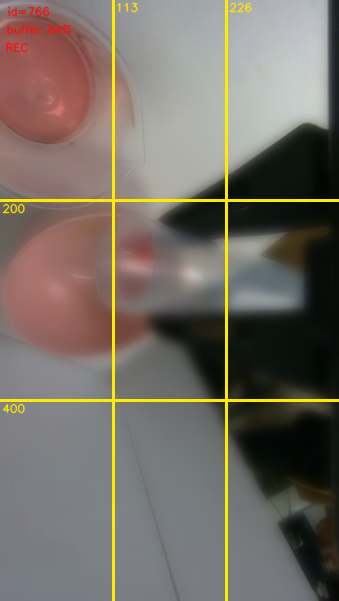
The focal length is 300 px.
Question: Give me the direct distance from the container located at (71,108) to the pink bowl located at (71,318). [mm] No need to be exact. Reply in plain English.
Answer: Just about 178 mm.

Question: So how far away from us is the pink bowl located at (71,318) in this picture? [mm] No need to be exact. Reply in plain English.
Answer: 299 mm or so.

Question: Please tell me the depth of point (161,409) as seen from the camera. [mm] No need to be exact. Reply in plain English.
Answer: Roughly 515 mm from the viewpoint.

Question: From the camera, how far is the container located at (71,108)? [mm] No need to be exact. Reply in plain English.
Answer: Maybe 217 mm.

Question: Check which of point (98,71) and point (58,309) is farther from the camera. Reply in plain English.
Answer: Probably point (58,309).

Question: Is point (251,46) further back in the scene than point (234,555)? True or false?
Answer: false

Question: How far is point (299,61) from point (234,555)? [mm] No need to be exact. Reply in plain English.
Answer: About 563 mm apart.

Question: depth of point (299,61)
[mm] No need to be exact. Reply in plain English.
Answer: Its depth is about 256 mm.

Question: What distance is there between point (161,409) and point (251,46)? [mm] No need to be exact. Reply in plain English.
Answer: Looks like 480 mm.

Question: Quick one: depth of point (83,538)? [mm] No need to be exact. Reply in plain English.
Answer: Its depth is about 250 mm.

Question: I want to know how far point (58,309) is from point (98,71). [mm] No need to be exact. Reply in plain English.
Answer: They're about 194 mm apart.

